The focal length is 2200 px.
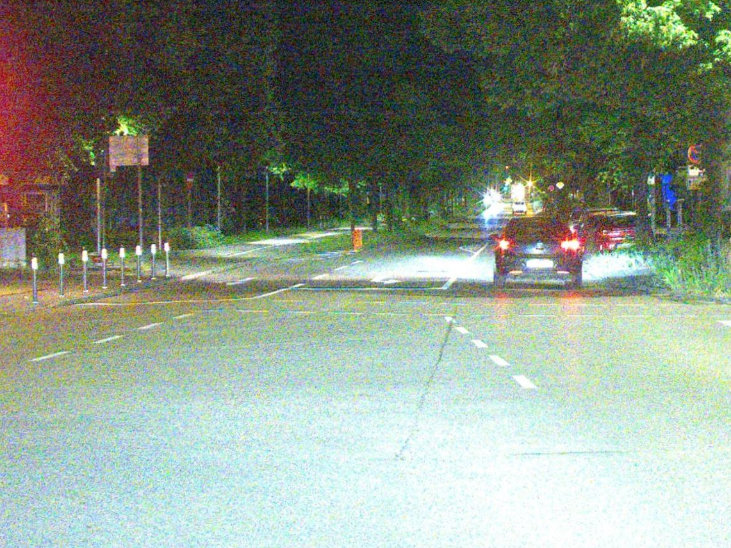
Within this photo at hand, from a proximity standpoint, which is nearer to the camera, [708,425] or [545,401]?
[708,425]

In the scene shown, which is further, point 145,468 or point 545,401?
point 545,401

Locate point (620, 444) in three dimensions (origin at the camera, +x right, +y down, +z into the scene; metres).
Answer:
(1.65, 1.10, 14.19)

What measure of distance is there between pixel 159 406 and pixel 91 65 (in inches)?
1710

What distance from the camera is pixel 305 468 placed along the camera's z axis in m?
12.9

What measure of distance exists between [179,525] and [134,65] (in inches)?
1998

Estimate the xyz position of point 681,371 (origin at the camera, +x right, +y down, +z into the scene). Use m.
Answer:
(3.07, 0.94, 21.21)

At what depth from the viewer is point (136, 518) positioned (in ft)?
35.3

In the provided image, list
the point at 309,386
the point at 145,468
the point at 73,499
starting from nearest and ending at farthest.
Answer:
the point at 73,499 < the point at 145,468 < the point at 309,386

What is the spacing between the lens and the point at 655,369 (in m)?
21.4

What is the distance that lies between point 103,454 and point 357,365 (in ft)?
27.0

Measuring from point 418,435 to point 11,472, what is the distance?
3206 millimetres

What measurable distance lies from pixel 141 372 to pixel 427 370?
107 inches

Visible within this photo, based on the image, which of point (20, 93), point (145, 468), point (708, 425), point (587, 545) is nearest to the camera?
point (587, 545)

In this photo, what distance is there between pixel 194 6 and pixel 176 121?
11.2ft

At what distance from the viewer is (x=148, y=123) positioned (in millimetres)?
61492

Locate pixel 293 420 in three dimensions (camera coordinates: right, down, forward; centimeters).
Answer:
(-52, 105, 1591)

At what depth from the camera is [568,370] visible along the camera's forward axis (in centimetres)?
2124

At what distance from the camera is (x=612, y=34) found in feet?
139

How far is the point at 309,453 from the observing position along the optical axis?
13.6 meters

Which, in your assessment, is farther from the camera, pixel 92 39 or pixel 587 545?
pixel 92 39

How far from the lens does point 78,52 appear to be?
59718 millimetres

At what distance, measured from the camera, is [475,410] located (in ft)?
54.8
